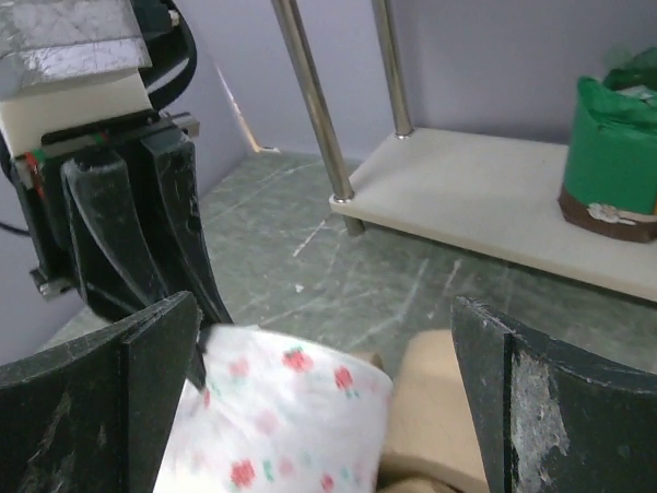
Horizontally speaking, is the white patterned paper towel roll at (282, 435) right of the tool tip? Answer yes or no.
No.
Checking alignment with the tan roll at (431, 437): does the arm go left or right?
The tan roll at (431, 437)? right.
